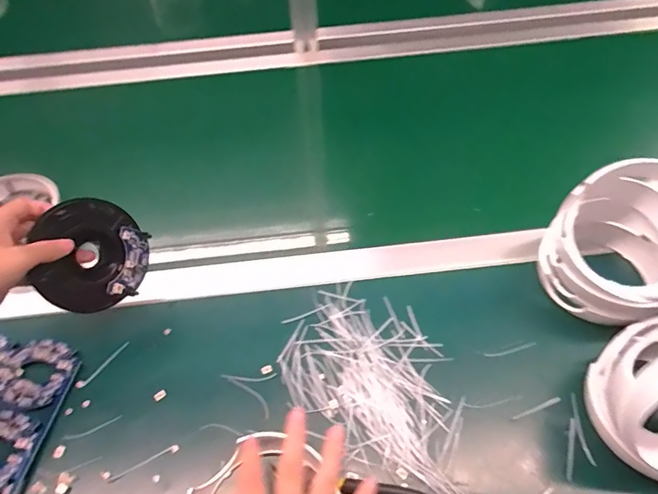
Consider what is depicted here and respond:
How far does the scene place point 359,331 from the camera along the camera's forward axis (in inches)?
17.04

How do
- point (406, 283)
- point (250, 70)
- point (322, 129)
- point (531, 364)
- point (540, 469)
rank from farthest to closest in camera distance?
point (322, 129)
point (250, 70)
point (406, 283)
point (531, 364)
point (540, 469)

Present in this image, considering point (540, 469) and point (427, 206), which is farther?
point (427, 206)

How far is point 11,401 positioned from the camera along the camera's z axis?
0.396 m

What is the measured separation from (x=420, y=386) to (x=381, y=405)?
39 millimetres

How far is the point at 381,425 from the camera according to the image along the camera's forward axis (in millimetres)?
376

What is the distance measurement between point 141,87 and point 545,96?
0.734 meters

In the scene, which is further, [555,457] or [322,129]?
[322,129]

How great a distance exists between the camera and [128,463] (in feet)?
1.205

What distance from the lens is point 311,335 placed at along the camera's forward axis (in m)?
0.433

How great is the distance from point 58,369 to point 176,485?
0.530ft

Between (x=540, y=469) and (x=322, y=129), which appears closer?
(x=540, y=469)

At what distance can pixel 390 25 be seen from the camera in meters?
0.836

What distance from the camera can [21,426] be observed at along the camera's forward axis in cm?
38.1

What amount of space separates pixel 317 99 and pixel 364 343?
22.39 inches

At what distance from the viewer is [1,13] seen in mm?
1367

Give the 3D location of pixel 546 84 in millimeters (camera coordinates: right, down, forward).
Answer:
(406, -302, 832)

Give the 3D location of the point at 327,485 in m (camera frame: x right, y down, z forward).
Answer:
(-0.001, 0.162, 0.301)

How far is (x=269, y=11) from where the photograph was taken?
1.311m

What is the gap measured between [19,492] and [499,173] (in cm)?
91.3

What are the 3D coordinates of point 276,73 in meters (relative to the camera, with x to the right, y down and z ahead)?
(-0.093, -0.307, 0.778)

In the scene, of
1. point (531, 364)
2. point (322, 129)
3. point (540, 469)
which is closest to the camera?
point (540, 469)

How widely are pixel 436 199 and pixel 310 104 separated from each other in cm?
34.3
